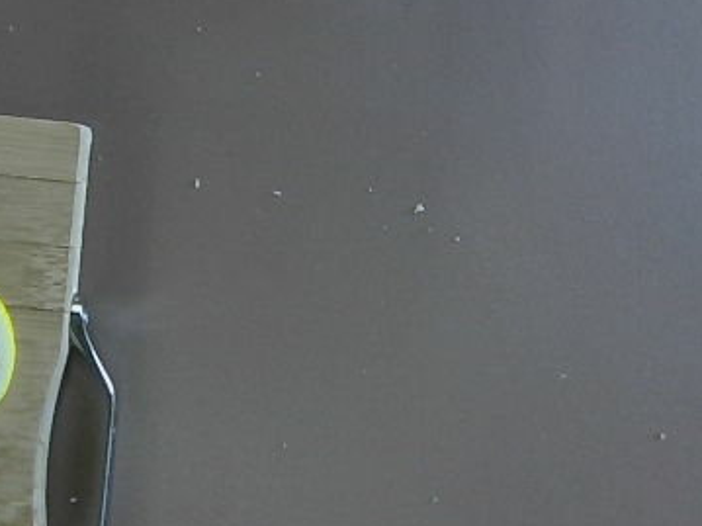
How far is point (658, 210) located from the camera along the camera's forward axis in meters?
0.344

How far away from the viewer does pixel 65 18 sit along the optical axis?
1.014 ft

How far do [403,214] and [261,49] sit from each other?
0.079m

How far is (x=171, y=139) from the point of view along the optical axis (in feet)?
1.046

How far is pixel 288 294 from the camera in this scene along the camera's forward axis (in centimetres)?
33.0

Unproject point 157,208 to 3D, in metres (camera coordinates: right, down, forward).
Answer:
(-0.070, -0.020, 0.321)

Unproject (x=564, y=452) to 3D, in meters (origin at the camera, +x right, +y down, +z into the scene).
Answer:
(0.077, 0.069, 0.349)

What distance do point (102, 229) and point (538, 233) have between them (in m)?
0.158

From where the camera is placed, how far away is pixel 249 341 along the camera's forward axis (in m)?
0.330

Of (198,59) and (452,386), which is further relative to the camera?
(452,386)

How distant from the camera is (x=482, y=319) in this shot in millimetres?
340

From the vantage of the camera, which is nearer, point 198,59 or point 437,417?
point 198,59

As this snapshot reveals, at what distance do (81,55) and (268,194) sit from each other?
8.4 cm

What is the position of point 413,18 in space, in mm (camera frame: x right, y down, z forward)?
(23, -88, 325)

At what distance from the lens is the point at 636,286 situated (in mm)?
346

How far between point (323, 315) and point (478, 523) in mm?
95

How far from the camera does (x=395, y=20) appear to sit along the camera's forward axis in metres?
0.324

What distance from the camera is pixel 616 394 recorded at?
0.349m

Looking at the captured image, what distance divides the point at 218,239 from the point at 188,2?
86 mm

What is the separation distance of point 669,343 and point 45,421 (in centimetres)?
22.6
